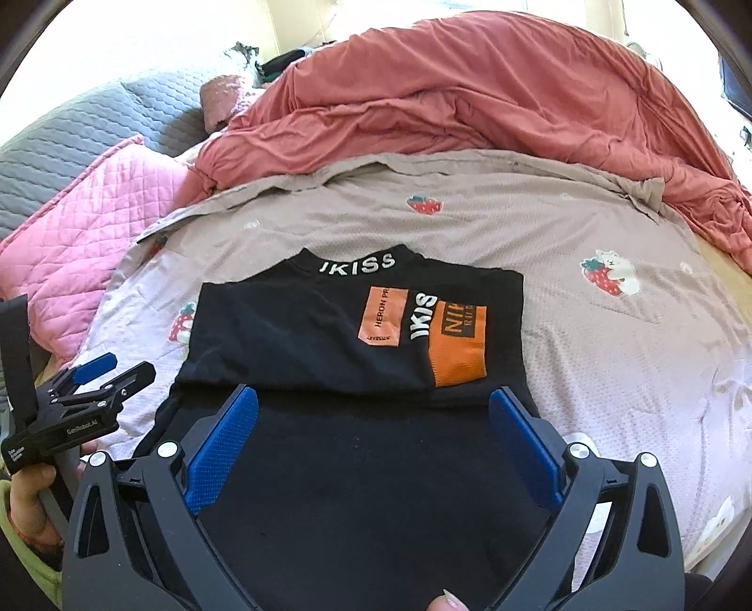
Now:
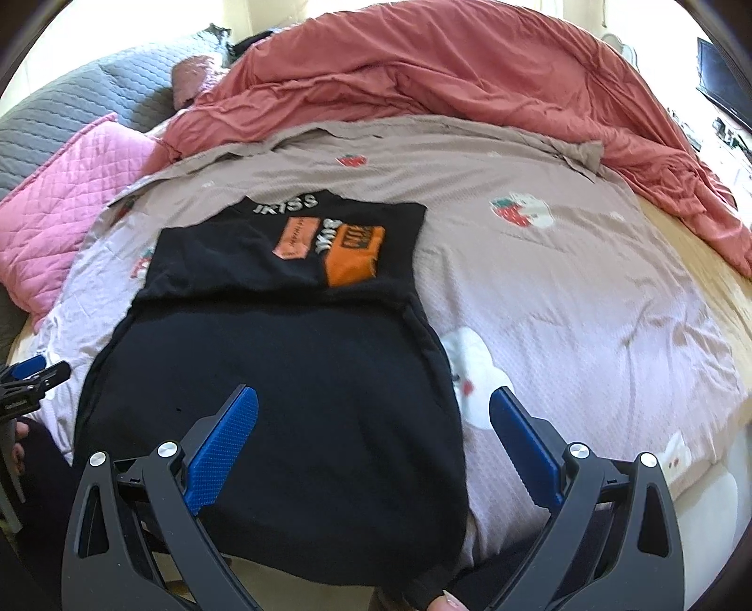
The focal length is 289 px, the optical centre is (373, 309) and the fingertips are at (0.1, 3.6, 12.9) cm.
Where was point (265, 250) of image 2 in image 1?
[348, 334]
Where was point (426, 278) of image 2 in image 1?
[534, 369]
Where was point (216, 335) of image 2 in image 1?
[296, 445]
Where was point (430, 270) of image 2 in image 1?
[537, 358]
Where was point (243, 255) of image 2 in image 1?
[319, 339]
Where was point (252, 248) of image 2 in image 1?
[331, 331]
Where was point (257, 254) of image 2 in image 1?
[339, 339]
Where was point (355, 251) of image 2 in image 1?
[460, 340]
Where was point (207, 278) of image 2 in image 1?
[275, 367]
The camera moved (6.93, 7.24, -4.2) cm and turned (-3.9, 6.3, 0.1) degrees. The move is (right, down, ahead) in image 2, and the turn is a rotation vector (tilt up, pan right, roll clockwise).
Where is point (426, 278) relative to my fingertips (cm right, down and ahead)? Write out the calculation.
Same point in image 1: (534, 369)
Lens distortion: too large to triangulate
Depth ≈ 29.7 cm
Right of the camera ≈ 5.6 cm
Down from the camera ≈ -3.2 cm
Offset = (right, down, depth) − fingertips = (5.6, -3.2, 29.7) − (0.1, 3.6, 12.9) = (5.5, -6.8, 16.8) cm
Between the fingers? no
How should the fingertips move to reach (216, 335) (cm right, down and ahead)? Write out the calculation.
Same point in image 1: (296, 445)
Lens distortion: too large to triangulate
Depth ≈ 25.5 cm
Right of the camera ≈ -15.6 cm
Down from the camera ≈ 2.6 cm
Offset = (right, down, depth) − fingertips = (-15.6, 2.6, 25.5) − (0.1, 3.6, 12.9) = (-15.7, -1.0, 12.6) cm
Between the fingers? no
